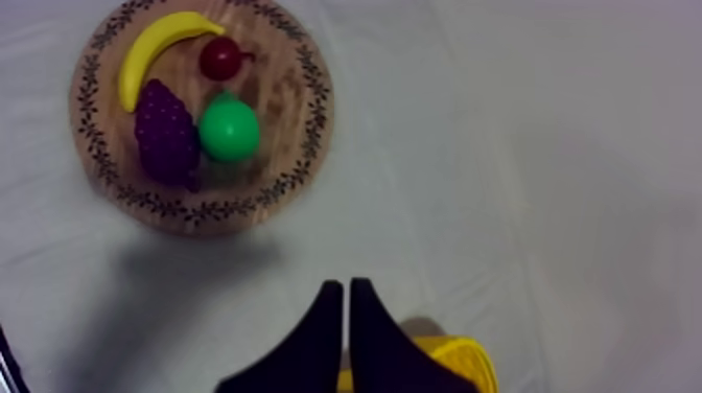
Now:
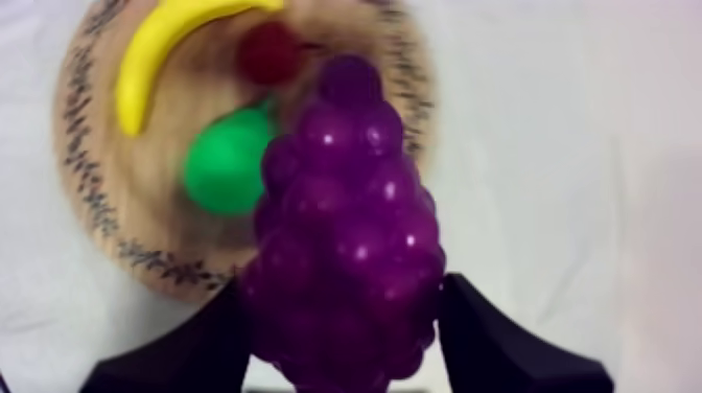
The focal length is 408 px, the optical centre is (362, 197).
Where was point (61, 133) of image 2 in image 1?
[75, 111]
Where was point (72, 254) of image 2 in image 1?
[78, 203]
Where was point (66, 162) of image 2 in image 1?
[79, 130]
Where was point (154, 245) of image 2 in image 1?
[144, 189]
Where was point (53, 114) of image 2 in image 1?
[69, 99]
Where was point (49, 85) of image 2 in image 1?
[64, 82]
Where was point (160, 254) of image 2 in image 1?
[149, 195]
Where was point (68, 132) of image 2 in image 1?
[81, 110]
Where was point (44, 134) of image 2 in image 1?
[59, 116]
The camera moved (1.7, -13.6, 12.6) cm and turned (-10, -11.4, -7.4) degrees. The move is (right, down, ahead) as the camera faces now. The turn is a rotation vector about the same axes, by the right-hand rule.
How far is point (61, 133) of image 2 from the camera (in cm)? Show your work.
In image 1: (75, 111)
Lens distortion: too large to triangulate
Depth ≈ 24.4 cm
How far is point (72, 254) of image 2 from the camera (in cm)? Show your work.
In image 1: (78, 203)
Lens distortion: too large to triangulate
Depth ≈ 26.2 cm
